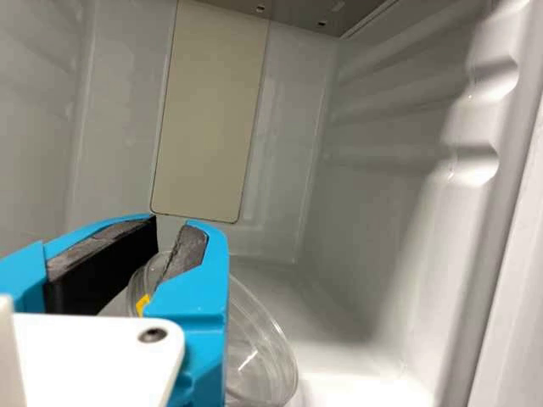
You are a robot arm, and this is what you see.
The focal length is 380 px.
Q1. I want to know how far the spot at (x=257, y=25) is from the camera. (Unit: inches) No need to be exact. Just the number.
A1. 14

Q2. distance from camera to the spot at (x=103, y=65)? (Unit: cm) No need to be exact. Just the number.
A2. 35

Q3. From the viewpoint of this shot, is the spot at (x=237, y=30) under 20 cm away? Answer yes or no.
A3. No

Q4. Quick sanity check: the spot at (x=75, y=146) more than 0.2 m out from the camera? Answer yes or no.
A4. Yes

